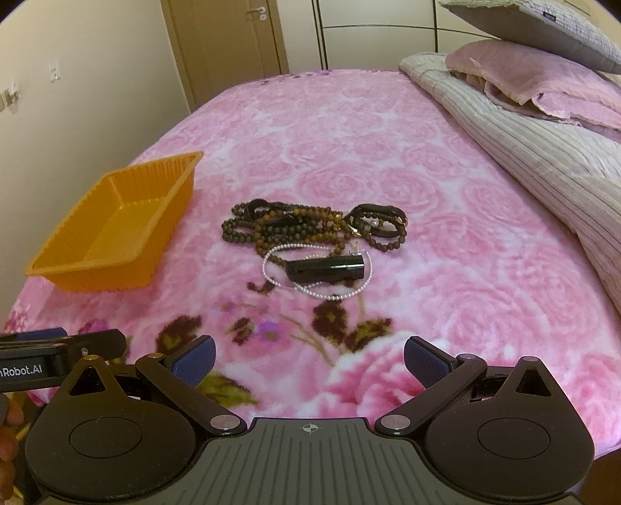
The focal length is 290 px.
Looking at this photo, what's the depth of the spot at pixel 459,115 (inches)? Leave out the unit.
20.0
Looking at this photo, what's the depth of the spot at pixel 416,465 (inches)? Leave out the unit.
1.7
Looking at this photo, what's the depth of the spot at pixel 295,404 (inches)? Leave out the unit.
7.5
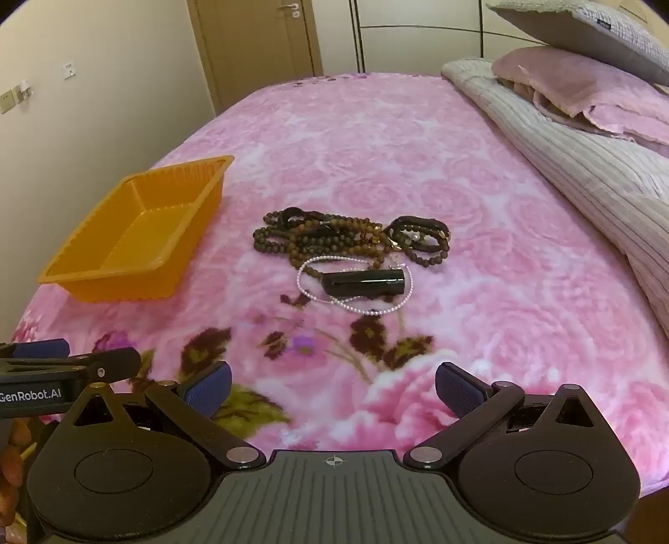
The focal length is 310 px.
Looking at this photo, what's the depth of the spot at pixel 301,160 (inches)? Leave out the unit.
21.0
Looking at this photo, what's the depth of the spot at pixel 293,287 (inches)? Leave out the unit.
11.8
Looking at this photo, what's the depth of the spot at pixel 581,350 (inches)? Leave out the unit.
8.2
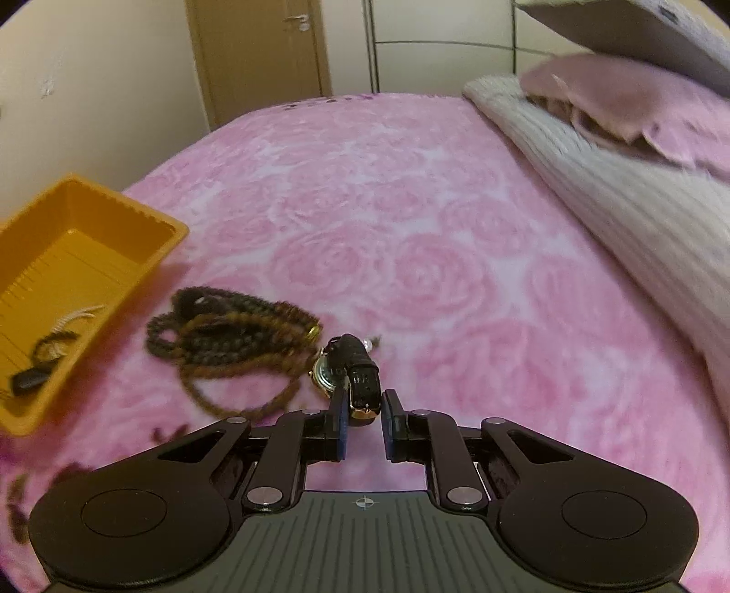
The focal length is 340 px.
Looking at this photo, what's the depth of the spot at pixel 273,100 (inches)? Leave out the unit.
73.1
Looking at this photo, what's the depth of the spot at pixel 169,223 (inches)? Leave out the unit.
12.1
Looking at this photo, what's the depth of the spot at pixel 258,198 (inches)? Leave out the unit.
18.1
